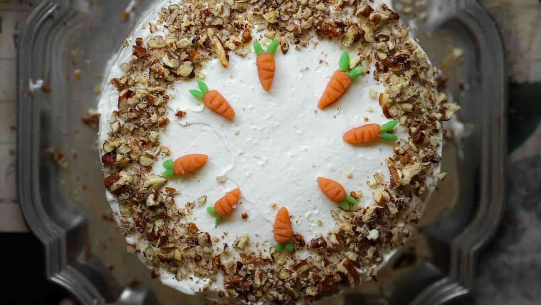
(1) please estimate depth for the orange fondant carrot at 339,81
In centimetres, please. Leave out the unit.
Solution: 45.5
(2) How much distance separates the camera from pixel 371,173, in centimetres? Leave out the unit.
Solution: 46.2
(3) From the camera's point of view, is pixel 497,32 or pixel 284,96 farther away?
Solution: pixel 497,32
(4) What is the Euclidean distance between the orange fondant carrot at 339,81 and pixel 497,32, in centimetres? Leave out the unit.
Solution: 16.2
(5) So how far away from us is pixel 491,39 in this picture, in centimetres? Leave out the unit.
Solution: 54.8
